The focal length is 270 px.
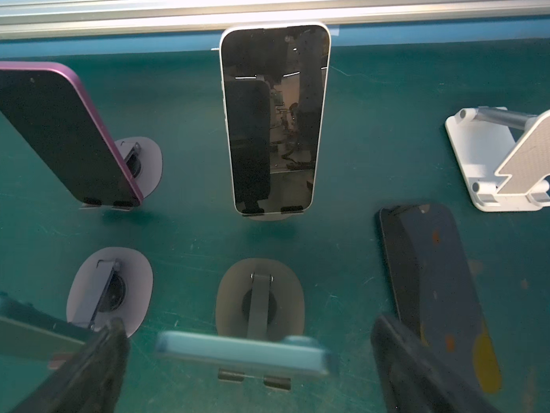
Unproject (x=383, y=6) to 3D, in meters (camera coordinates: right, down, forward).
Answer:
(0.121, -0.210, 0.293)

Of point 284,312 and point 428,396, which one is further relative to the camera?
point 284,312

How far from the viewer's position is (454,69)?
363mm

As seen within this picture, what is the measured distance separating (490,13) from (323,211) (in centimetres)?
27.7

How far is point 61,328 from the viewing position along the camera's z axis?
5.44 inches

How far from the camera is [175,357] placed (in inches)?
3.84

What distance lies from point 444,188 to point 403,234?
0.245 feet

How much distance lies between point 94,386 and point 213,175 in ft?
0.786

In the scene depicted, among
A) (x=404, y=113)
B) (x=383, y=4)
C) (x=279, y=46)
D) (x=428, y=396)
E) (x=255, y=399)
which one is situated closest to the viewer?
(x=428, y=396)

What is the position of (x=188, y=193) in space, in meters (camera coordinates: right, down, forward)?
(-0.098, -0.014, 0.292)

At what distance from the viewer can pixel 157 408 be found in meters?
0.230

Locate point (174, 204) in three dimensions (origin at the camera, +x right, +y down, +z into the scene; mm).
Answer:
(-113, -3, 287)

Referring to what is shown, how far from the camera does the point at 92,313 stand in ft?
0.707

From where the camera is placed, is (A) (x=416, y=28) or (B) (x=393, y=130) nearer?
(B) (x=393, y=130)

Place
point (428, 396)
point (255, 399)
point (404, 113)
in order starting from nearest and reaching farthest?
point (428, 396) → point (255, 399) → point (404, 113)

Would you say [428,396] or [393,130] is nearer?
[428,396]

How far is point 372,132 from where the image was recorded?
12.88 inches

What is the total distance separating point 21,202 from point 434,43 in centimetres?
56.2

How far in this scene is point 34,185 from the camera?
0.933 ft

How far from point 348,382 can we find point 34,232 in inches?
13.56

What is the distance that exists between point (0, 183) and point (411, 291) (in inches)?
18.23

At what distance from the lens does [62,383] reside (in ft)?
0.209

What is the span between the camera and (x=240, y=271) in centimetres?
26.8
